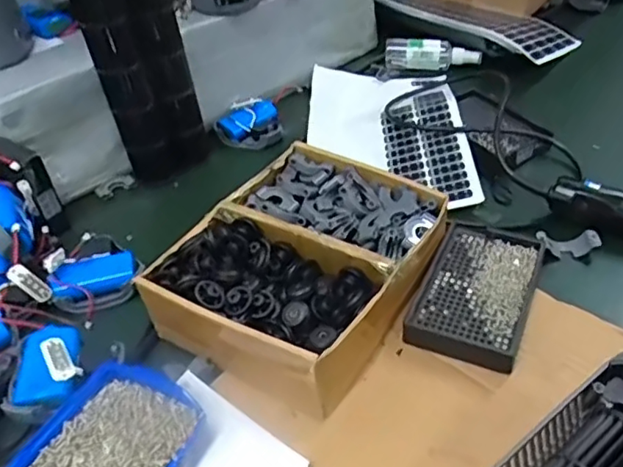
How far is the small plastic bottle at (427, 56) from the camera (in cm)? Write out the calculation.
Endpoints: (384, 53), (482, 56)
Actual size: about 13.7 cm
Size in pixels = sqrt((482 - 384)^2 + (56 - 53)^2) = 98 px
Focal length: about 590 px
Distance = focal length * actual size / size in pixels = 590 * 13.7 / 98 = 82.5 cm
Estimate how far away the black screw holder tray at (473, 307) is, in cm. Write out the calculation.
Endpoints: (493, 229), (453, 359)
Actual size: about 11.6 cm
Size in pixels = sqrt((493 - 453)^2 + (359 - 229)^2) = 136 px
Distance = focal length * actual size / size in pixels = 590 * 11.6 / 136 = 50.3 cm
